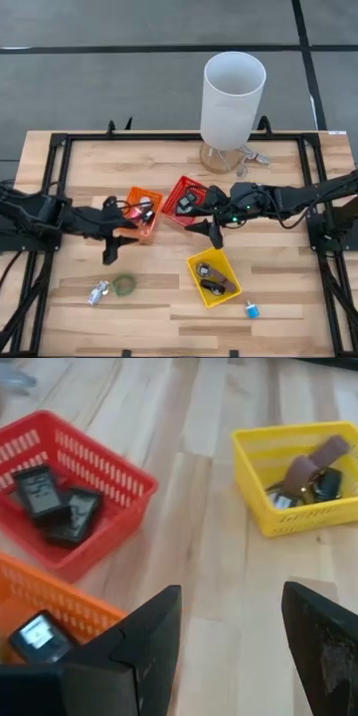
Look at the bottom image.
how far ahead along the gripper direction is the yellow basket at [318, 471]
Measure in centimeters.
25.9 cm

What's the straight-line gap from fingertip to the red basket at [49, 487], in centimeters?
25.6 cm

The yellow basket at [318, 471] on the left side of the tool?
No

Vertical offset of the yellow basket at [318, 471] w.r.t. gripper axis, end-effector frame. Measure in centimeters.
Up 0.6 cm

